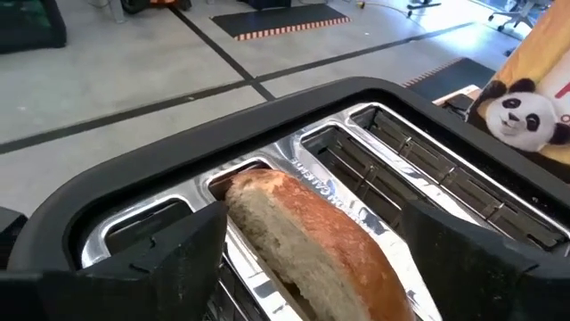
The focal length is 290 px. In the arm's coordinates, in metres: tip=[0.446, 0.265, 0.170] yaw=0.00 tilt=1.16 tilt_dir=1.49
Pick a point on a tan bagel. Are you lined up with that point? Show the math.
Tan bagel: pixel (312, 233)
Where the gripper would land, going straight down: (314, 214)
Gap right in the picture: about -0.002 m
Gap up in the picture: about -0.011 m
Picture right, in the arm's axes = (cos(yaw), sin(yaw)) = (cos(0.00), sin(0.00)) = (1.000, 0.000)
Picture up, in the arm's axes = (-sin(yaw), cos(yaw)) = (0.000, 1.000)
Move = gap right * picture right + gap up * picture up = -0.002 * (1.000, 0.000) + (-0.011) * (0.000, 1.000) = (-0.002, -0.011) m
New position = tip + move = (0.446, 0.265) + (-0.002, -0.011) = (0.444, 0.254) m
Distance to move = sqrt((-0.002)^2 + (-0.011)^2) = 0.011 m
Lined up (within 0.02 m)? 0.011 < 0.02, so yes
